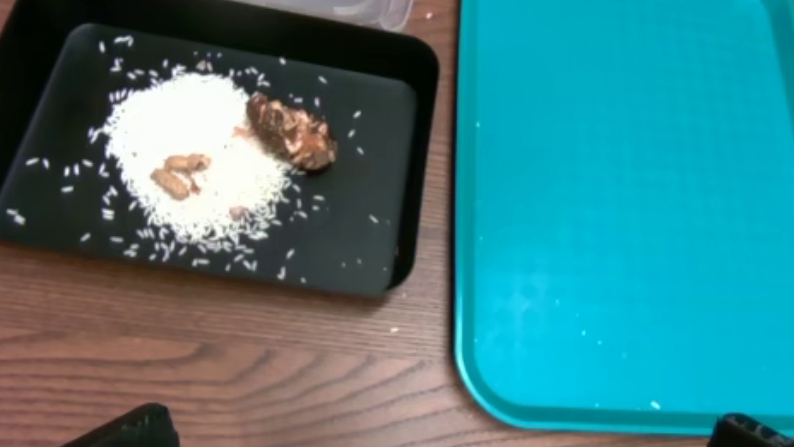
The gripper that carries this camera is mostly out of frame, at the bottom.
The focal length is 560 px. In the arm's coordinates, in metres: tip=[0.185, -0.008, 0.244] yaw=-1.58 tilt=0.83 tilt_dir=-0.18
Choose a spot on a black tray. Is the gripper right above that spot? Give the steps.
Black tray: pixel (29, 115)
Where the gripper would land: (367, 442)
Gap right in the image ~ -0.227 m
Gap up in the image ~ 0.195 m
Image right, in the arm's axes = (cos(yaw), sin(yaw)) = (cos(-1.58), sin(-1.58)) = (-0.009, -1.000)
Image up, in the arm's axes = (-sin(yaw), cos(yaw)) = (1.000, -0.009)
Move = gap right * image right + gap up * image up = -0.227 * (-0.009, -1.000) + 0.195 * (1.000, -0.009) = (0.197, 0.225) m
New position = tip + move = (0.185, -0.008) + (0.197, 0.225) = (0.382, 0.217) m
Distance to move = sqrt(0.197**2 + 0.225**2) = 0.299 m
Lined up (within 0.02 m)? 0.299 >= 0.02, so no
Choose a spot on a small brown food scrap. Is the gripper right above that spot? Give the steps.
Small brown food scrap: pixel (293, 132)
Where the gripper would land: (367, 442)
Gap right in the image ~ -0.059 m
Gap up in the image ~ 0.189 m
Image right, in the arm's axes = (cos(yaw), sin(yaw)) = (cos(-1.58), sin(-1.58)) = (-0.009, -1.000)
Image up, in the arm's axes = (-sin(yaw), cos(yaw)) = (1.000, -0.009)
Move = gap right * image right + gap up * image up = -0.059 * (-0.009, -1.000) + 0.189 * (1.000, -0.009) = (0.190, 0.057) m
New position = tip + move = (0.185, -0.008) + (0.190, 0.057) = (0.375, 0.049) m
Distance to move = sqrt(0.190**2 + 0.057**2) = 0.198 m
Lined up (within 0.02 m)? 0.198 >= 0.02, so no
